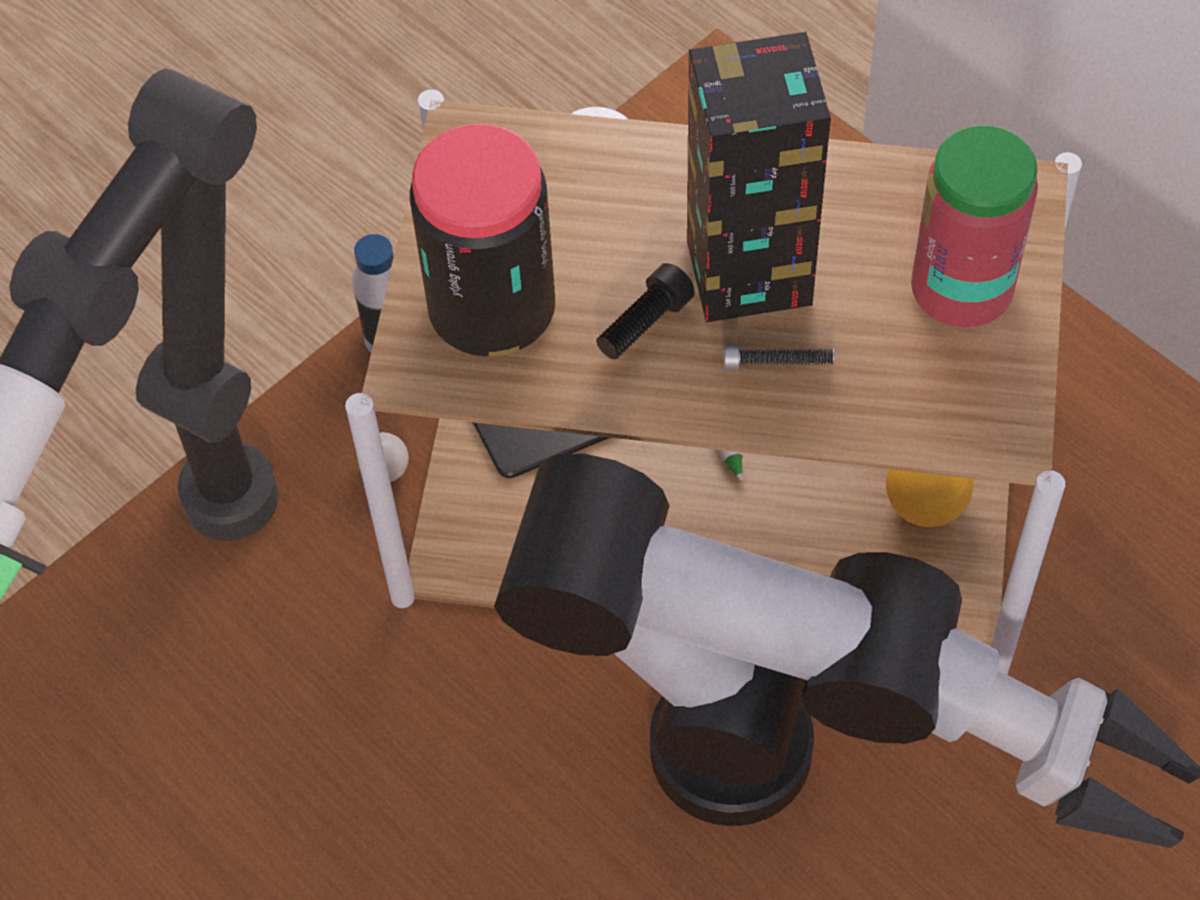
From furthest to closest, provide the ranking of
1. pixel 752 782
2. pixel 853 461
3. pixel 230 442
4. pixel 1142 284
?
pixel 1142 284
pixel 230 442
pixel 752 782
pixel 853 461

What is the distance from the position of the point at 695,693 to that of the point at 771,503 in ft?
0.94

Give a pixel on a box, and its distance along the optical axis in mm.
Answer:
[755,174], 1391 mm

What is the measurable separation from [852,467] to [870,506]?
3.7 centimetres

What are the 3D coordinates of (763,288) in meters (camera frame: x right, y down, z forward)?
(0.108, -0.107, 1.500)

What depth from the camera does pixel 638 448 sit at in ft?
5.90

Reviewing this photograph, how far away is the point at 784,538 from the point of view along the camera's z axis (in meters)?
1.75

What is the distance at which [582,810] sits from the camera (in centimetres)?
165.2

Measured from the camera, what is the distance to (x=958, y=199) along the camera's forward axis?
4.604 ft

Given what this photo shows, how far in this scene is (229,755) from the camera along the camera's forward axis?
5.516ft

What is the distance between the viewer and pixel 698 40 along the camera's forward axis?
2.84 meters

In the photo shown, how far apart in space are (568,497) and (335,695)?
0.36 metres

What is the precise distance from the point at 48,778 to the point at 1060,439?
0.82m

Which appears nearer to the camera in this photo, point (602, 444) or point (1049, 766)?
point (1049, 766)

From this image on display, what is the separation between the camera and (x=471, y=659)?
1.72 metres

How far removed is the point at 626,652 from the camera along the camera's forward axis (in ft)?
4.88

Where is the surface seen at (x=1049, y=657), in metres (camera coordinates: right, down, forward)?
(0.337, 0.155, 1.704)

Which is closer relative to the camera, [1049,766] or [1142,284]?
[1049,766]
